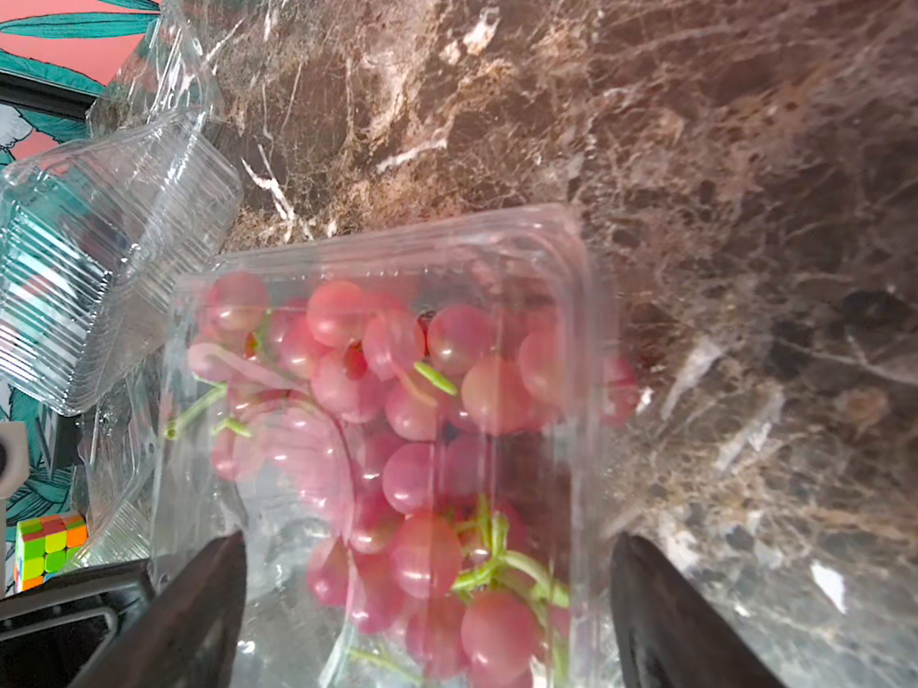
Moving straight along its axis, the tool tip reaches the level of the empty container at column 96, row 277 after 0.153 m.
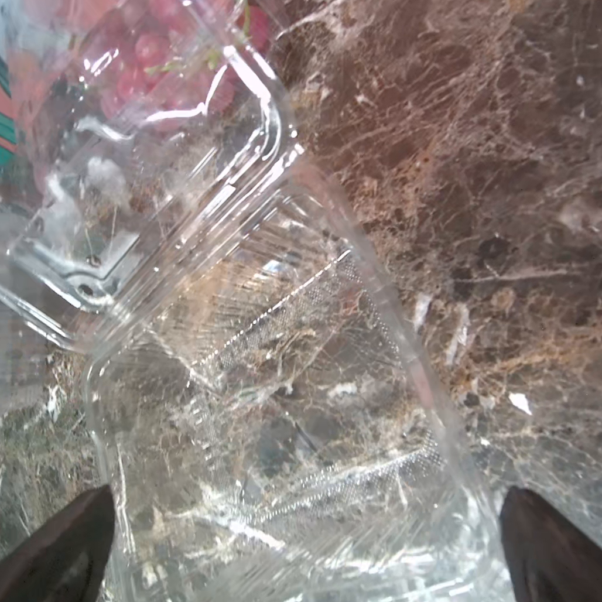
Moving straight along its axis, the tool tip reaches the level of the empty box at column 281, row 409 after 0.096 m.
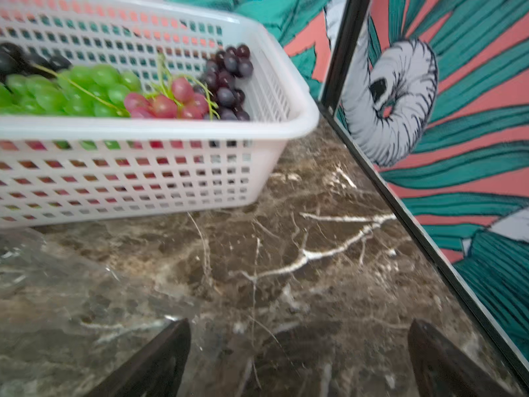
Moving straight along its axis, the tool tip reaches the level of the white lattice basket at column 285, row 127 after 0.082 m.
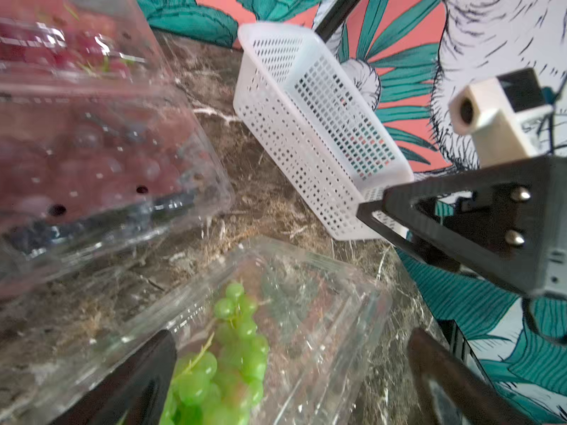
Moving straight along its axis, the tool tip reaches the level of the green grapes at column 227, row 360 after 0.060 m.
